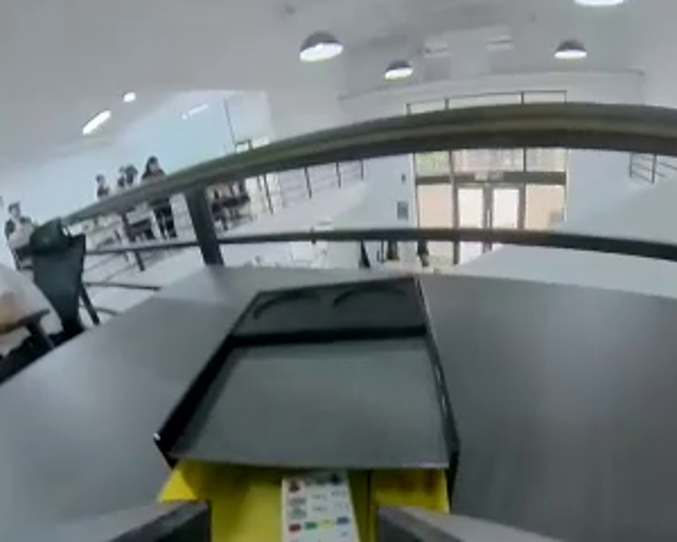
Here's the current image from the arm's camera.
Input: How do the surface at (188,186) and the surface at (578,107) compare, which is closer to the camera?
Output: surface at (578,107)
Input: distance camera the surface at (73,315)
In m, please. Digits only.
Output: 1.460
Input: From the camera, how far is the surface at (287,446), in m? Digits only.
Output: 0.233
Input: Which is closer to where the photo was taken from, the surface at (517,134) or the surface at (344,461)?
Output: surface at (344,461)
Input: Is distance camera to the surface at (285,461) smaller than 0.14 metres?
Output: No.
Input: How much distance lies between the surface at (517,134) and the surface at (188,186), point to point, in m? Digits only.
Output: 0.904
